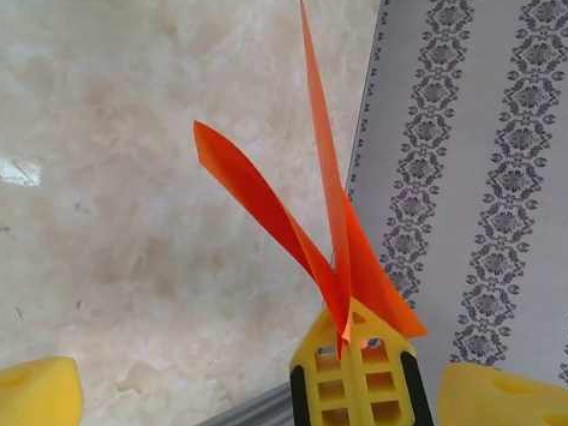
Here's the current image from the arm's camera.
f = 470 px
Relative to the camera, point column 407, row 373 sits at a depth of 6.8 in.
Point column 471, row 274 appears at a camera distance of 27.5 in.
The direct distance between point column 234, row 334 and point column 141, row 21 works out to 12.9 in.
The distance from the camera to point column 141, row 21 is 13.1 in.
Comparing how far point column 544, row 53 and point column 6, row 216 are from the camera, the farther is point column 544, row 53.
